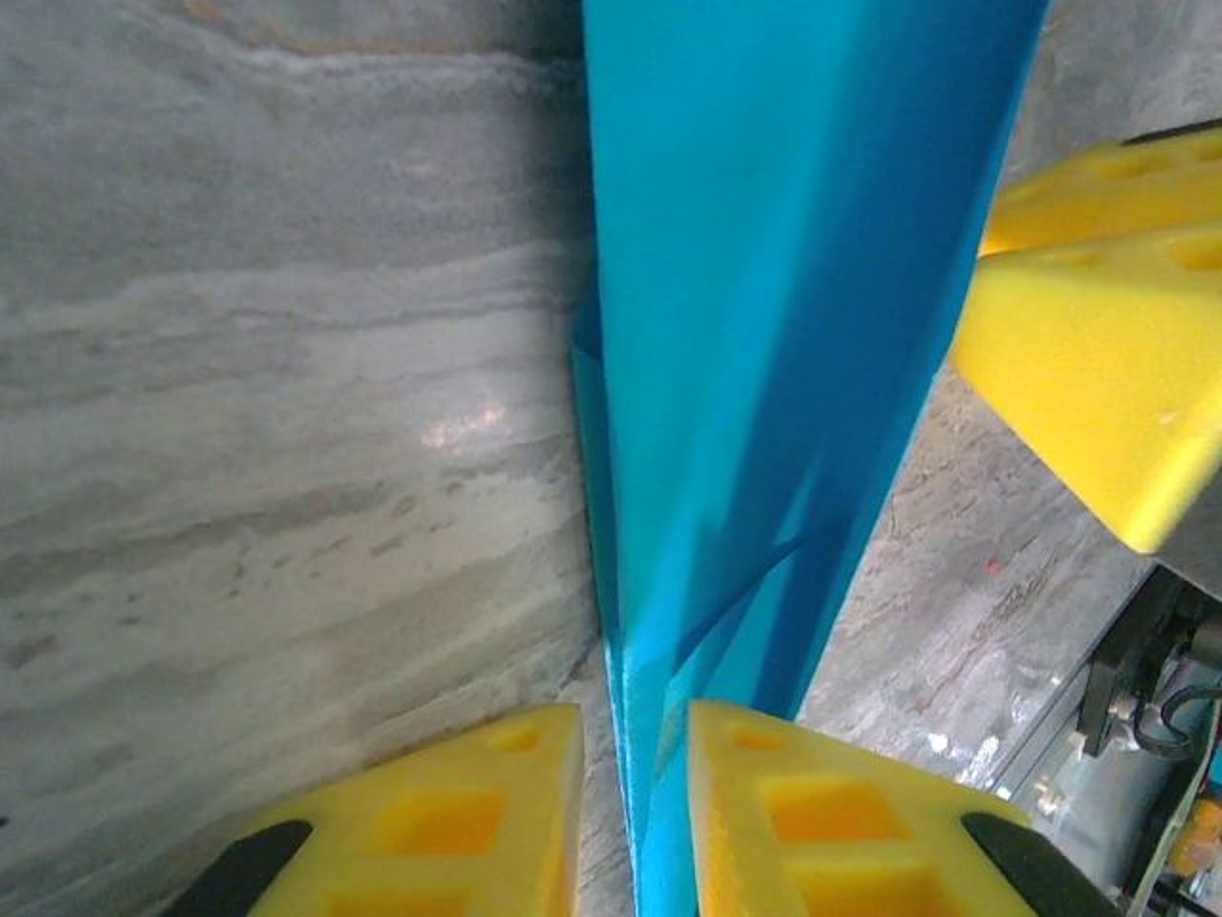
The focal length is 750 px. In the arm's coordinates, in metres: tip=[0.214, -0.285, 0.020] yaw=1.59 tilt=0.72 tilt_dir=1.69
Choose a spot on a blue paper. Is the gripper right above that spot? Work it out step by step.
Blue paper: pixel (799, 153)
Where the gripper would land: (599, 715)
Offset right in the image ≈ 0.028 m
Offset up in the image ≈ 0.068 m
Image right, in the arm's axes = (cos(yaw), sin(yaw)) = (cos(1.59), sin(1.59)) = (-0.019, 1.000)
Image up, in the arm's axes = (-sin(yaw), cos(yaw)) = (-1.000, -0.019)
Move = offset right × image right + offset up × image up = 0.028 × (-0.019, 1.000) + 0.068 × (-1.000, -0.019) = (-0.069, 0.027) m
Goal = tip + move = (0.214, -0.285) + (-0.069, 0.027) = (0.145, -0.258) m
Distance to move = √((-0.069)² + 0.027²) = 0.074 m
Lined up (within 0.02 m)? 0.074 ≥ 0.02, so no
